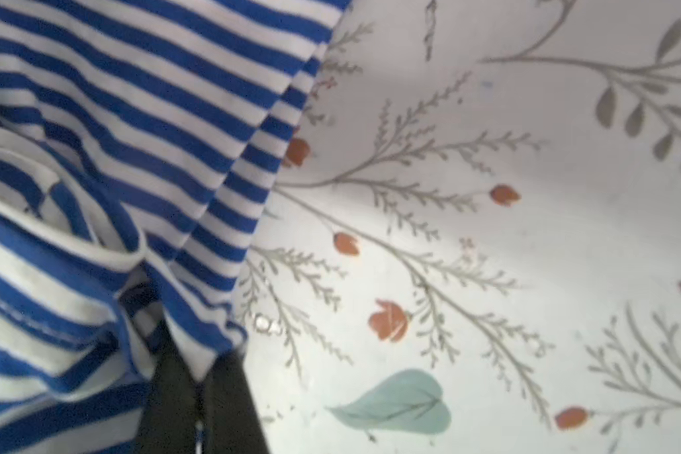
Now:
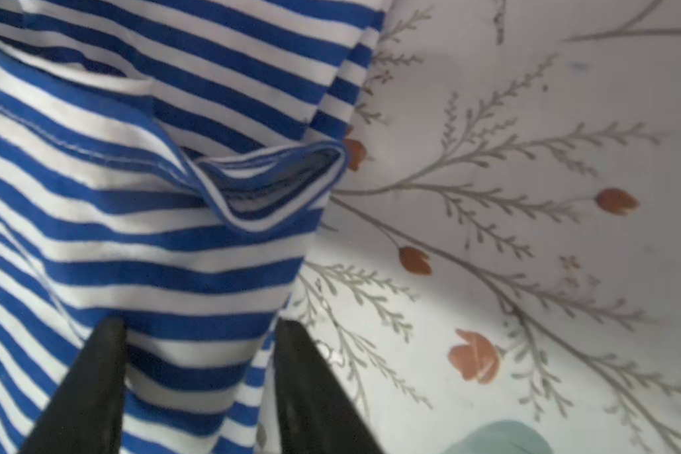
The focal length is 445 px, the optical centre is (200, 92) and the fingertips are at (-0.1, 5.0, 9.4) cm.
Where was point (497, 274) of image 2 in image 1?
[411, 254]
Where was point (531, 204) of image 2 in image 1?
[442, 196]
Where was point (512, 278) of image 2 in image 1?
[422, 256]
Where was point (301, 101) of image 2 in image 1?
[254, 106]
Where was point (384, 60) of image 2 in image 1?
[330, 67]
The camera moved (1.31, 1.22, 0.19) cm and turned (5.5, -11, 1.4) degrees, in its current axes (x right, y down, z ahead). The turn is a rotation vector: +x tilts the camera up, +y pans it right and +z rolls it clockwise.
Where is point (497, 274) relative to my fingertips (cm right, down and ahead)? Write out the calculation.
In image 1: (411, 254)
Lens distortion: small
Corrected for the turn = (411, 254) rotated by (-5.5, 11, -1.4) degrees = (546, 322)
Parallax in x = 546 - 497 = 49 px
Pixels from centre = 546 - 200 = 346 px
Depth = (focal length * move right - pixels from centre * move ahead) / parallax = (445 * 1.31 - 346 * 0.19) / 49 = (582.95 - 65.74) / 49 = 517.21 / 49 = 10.6 cm
Right of the camera ~ 7.1 cm
Down from the camera ~ 4.1 cm
From the fingertips = (right, down, depth) - fingertips = (7.1, 4.1, 10.6) - (-0.1, 5.0, 9.4) = (7.2, -0.9, 1.2) cm
Between the fingers? no
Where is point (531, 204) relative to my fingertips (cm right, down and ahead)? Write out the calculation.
In image 1: (442, 196)
Lens distortion: small
Corrected for the turn = (442, 196) rotated by (-5.5, 11, -1.4) degrees = (581, 253)
Parallax in x = 581 - 531 = 50 px
Pixels from centre = 581 - 200 = 381 px
Depth = (focal length * move right - pixels from centre * move ahead) / parallax = (445 * 1.31 - 381 * 0.19) / 50 = (582.95 - 72.39) / 50 = 510.56 / 50 = 10.2 cm
Right of the camera ~ 7.6 cm
Down from the camera ~ 2.4 cm
From the fingertips = (right, down, depth) - fingertips = (7.6, 2.4, 10.2) - (-0.1, 5.0, 9.4) = (7.7, -2.6, 0.8) cm
Between the fingers? no
